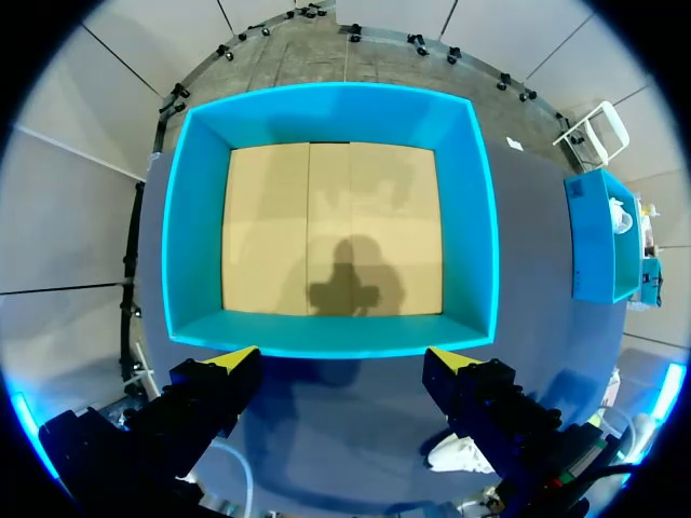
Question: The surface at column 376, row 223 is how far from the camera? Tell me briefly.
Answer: Estimated at 0.339 m.

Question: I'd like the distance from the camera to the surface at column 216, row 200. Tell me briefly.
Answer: 0.314 m from the camera.

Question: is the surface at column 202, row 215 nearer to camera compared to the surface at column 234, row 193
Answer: yes

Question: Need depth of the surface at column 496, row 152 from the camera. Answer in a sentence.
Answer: The camera is 0.344 m from the surface at column 496, row 152.

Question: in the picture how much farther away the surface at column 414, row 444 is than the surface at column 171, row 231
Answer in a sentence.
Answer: The surface at column 414, row 444 is farther by 0.133 m.

